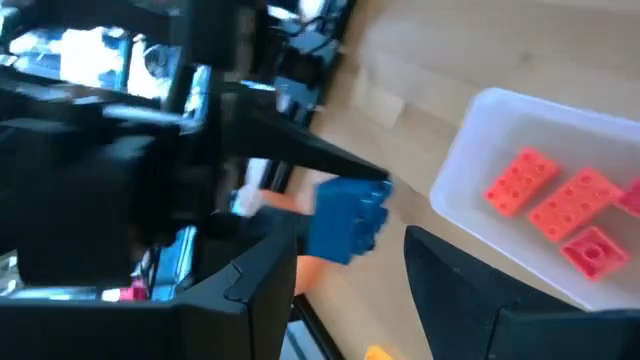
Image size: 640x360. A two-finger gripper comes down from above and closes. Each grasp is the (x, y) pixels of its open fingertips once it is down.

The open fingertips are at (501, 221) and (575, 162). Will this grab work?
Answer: Yes

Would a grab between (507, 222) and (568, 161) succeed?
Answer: Yes

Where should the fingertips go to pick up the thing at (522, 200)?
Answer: [[495, 212], [549, 149]]

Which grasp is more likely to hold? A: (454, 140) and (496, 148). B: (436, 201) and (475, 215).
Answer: A

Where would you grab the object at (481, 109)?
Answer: [[451, 141], [497, 154]]

